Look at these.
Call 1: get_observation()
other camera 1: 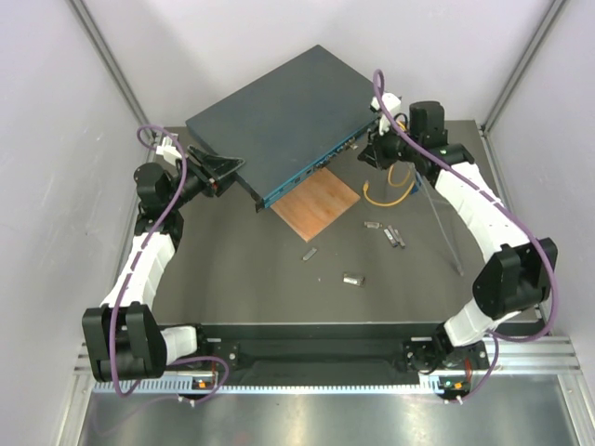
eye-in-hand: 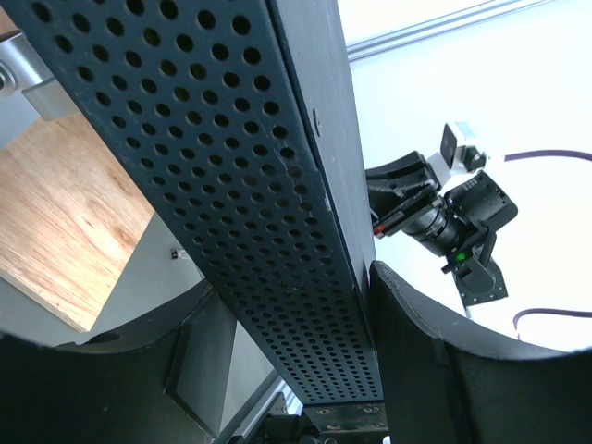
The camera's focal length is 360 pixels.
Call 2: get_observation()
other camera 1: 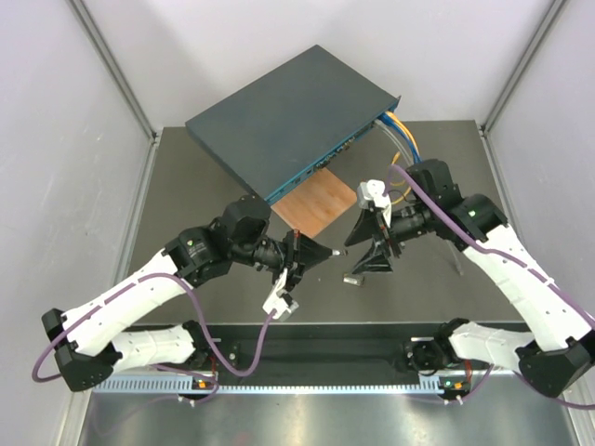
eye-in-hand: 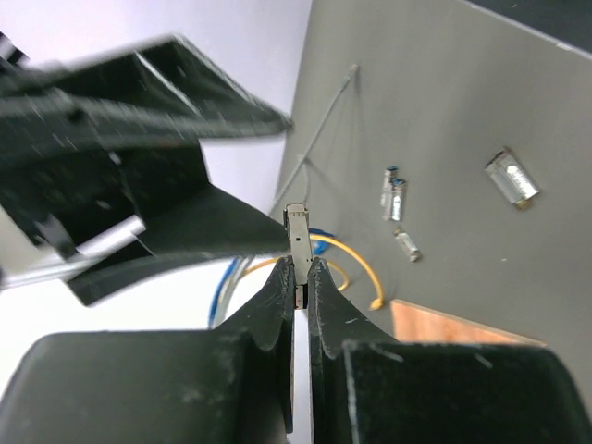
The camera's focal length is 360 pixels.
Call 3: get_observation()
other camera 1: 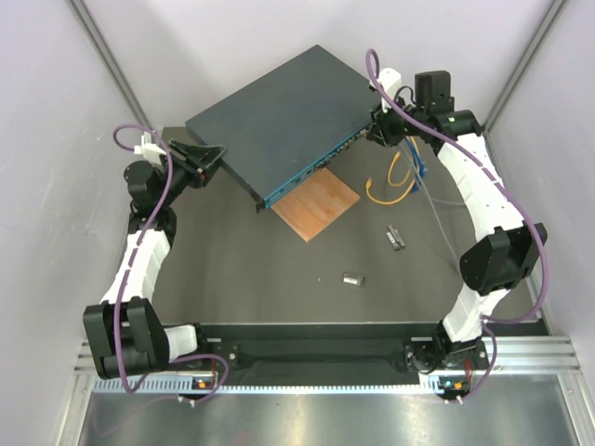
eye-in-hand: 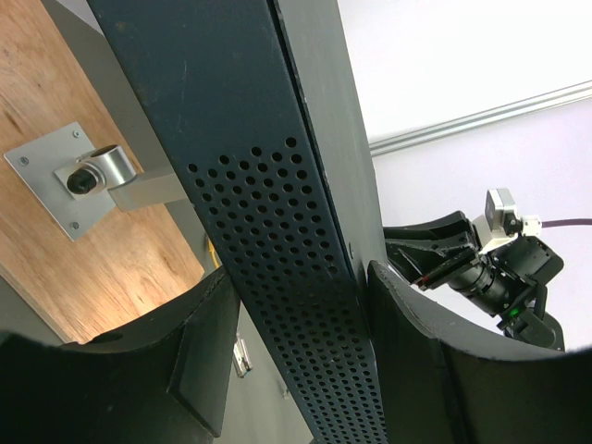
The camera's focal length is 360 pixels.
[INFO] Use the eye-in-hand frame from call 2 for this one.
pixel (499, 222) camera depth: 0.384 m
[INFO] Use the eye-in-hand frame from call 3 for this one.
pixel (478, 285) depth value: 0.474 m
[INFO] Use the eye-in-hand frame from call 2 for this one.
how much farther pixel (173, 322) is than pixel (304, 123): 0.122 m
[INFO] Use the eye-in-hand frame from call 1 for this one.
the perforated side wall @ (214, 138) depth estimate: 0.073 m
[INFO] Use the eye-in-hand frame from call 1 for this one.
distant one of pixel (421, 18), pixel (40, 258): pixel (421, 18)
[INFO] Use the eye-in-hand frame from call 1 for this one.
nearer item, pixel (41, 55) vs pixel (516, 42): pixel (41, 55)
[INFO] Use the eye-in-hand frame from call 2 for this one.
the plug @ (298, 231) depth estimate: 0.158 m
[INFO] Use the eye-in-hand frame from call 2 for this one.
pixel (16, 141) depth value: 0.130 m
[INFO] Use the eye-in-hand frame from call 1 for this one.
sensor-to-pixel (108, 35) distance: 0.060 m
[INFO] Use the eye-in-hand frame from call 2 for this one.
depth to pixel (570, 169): 0.316 m
